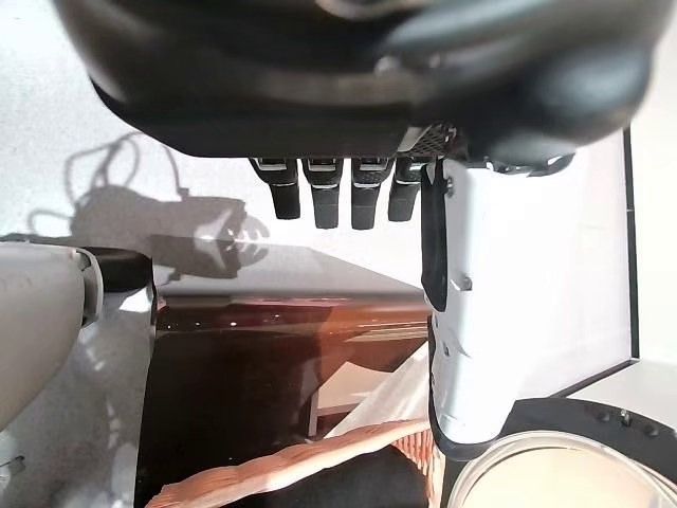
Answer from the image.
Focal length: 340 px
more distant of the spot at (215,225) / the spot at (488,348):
the spot at (215,225)
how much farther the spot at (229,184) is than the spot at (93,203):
7 cm
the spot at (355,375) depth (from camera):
28 cm
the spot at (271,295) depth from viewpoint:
25 cm
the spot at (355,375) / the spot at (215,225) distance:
32 cm
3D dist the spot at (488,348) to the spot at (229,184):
48 cm
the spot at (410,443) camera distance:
24 cm
